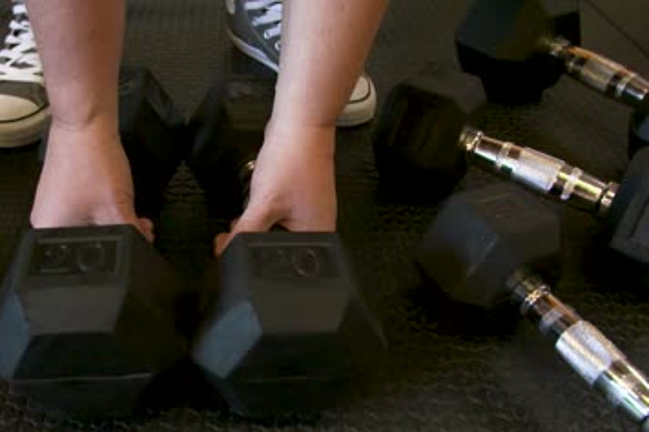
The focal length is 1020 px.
(1) What distance separates the black hexagonal dumbbell located at 270,281 from the camera?
[A] 6 inches
[B] 12 inches
[C] 26 inches
Solution: [C]
(2) How long would the knurled metal grip located at 540,172 be if I held it up to a ruler?
[A] 1 inch
[B] 3 inches
[C] 9 inches
[D] 5 inches
Solution: [D]
(3) Edge to edge, how wide is the knurled metal grip located at 540,172?
[A] 1 inch
[B] 6 inches
[C] 4 inches
[D] 2 inches
Solution: [A]
